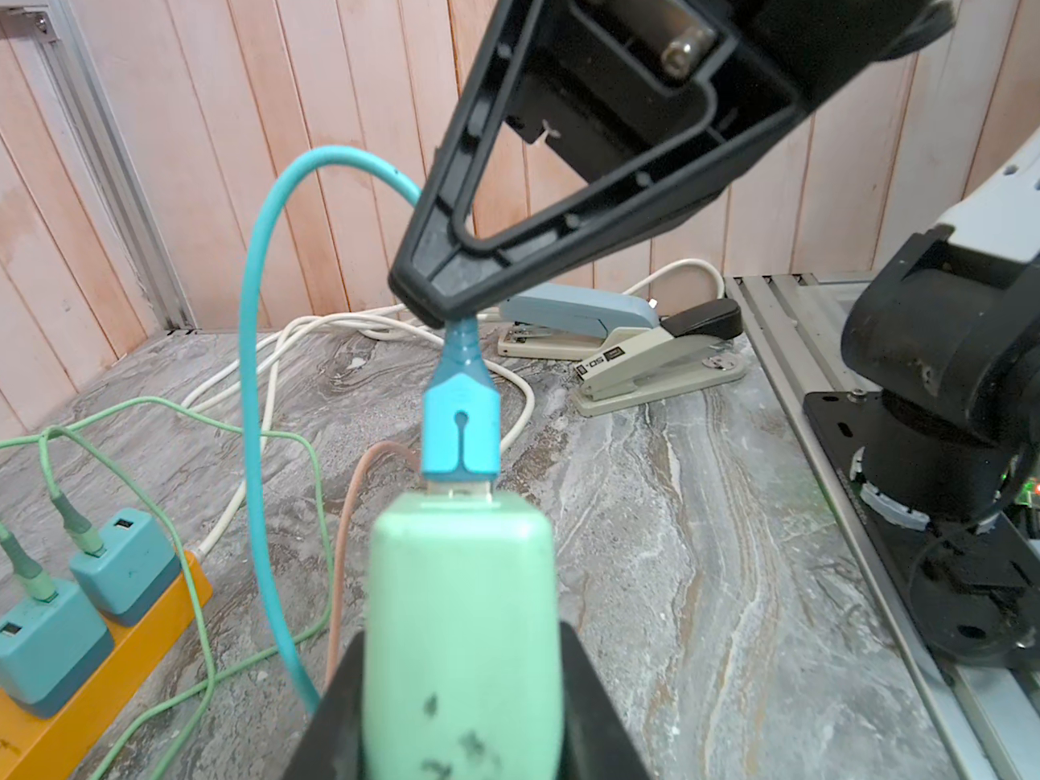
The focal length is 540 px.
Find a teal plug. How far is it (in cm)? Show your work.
Position in the image: (124, 577)
Edge pixels: (99, 537), (159, 596)
Span in the image = √((159 - 99)² + (596 - 537)²) = 84 px
Physical span ≈ 4.6 cm
Distance from the camera = focal length × physical span / span in the image = 540 × 4.6 / 84 = 29.6 cm
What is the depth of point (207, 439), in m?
0.490
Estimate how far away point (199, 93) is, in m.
0.611
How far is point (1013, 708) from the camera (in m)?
0.237
